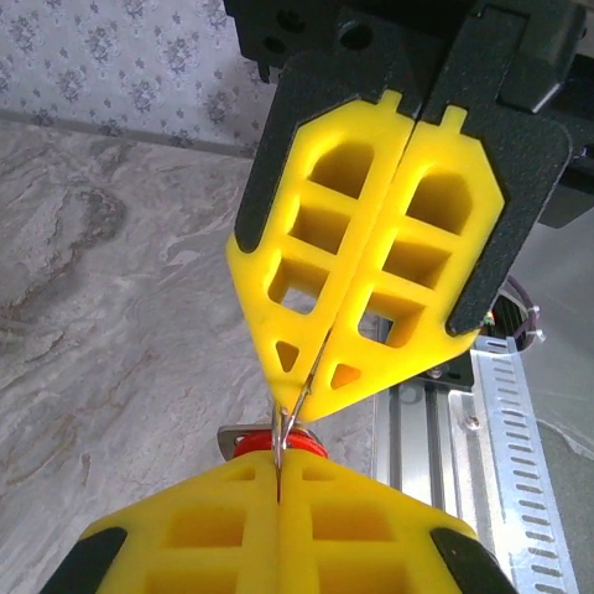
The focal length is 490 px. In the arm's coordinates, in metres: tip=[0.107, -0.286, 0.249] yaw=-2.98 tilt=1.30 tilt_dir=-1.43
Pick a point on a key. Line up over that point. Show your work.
Key: pixel (297, 443)
Spot straight below the gripper: below the image
Error right in the image ~ 0.004 m
Error up in the image ~ 0.006 m
Image right, in the arm's axes = (cos(yaw), sin(yaw)) = (cos(-2.98), sin(-2.98)) = (-0.987, -0.161)
Image up, in the arm's axes = (-sin(yaw), cos(yaw)) = (0.161, -0.987)
Move = error right * image right + error up * image up = 0.004 * (-0.987, -0.161) + 0.006 * (0.161, -0.987) = (-0.003, -0.007) m
New position = tip + move = (0.107, -0.286) + (-0.003, -0.007) = (0.104, -0.293) m
Length of the move = sqrt((-0.003)**2 + (-0.007)**2) = 0.008 m
Lined up before moving (within 0.02 m)? 0.008 < 0.02, so yes
